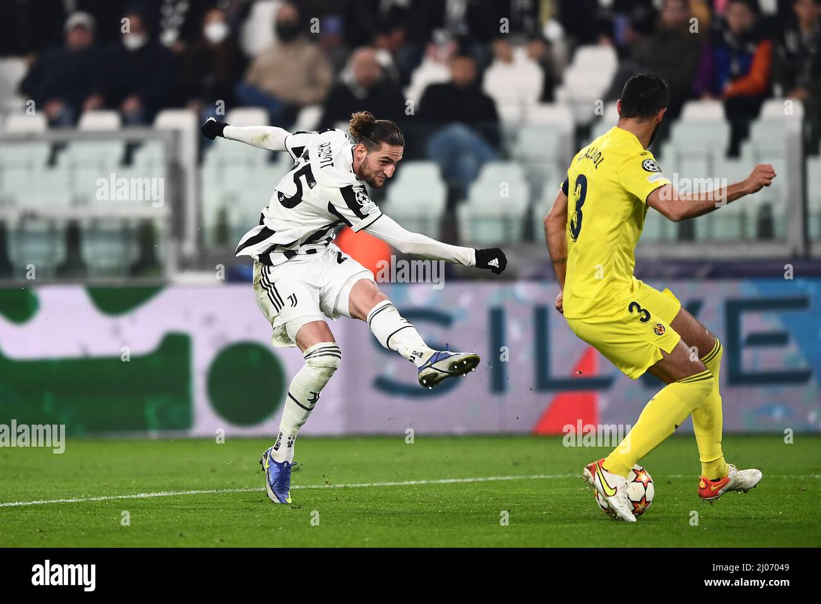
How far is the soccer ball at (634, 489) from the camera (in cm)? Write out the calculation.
Opposite edges: (600, 508), (652, 479)
Real size ≈ 29.3 cm
Apparent size = √((652 − 600)² + (508 − 479)²) = 60 px
Focal length ≈ 1300 px
Distance = focal length × real size / apparent size = 1300 × 29.3 / 60 = 634.8 cm
